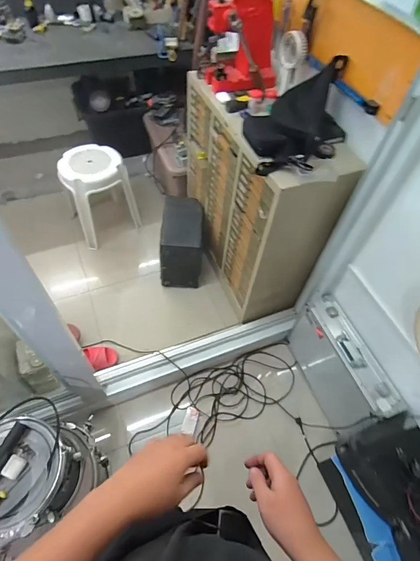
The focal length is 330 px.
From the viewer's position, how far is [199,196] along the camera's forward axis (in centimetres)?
178.1

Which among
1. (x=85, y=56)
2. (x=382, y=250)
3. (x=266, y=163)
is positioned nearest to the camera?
(x=266, y=163)

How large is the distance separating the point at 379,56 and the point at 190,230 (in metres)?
0.968

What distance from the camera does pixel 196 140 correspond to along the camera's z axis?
5.243 ft

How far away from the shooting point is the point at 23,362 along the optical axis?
4.254 feet

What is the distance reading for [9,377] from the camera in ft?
4.393

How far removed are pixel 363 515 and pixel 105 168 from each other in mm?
1874

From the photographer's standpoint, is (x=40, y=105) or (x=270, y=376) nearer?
(x=270, y=376)

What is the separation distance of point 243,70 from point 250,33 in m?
0.126

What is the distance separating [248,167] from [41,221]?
1.654 metres

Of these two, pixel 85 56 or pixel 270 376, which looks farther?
pixel 85 56

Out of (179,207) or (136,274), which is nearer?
(179,207)

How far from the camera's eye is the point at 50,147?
2383mm

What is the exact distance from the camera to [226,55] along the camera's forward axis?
4.469ft

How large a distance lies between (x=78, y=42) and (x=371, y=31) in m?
1.681

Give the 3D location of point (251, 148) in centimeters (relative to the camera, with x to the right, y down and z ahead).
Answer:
(13.8, -43.9, 111.5)

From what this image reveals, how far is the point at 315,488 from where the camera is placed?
1391 millimetres

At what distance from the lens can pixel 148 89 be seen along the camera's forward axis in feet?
6.897

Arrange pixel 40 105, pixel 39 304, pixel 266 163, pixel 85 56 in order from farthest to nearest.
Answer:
pixel 40 105, pixel 85 56, pixel 266 163, pixel 39 304

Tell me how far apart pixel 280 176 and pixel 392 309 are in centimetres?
62.0

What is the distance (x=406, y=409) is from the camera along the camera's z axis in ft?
4.005

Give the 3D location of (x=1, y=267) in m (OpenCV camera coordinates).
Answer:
(-0.501, -0.031, 0.802)

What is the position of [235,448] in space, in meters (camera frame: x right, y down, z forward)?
(0.113, 0.730, 1.452)
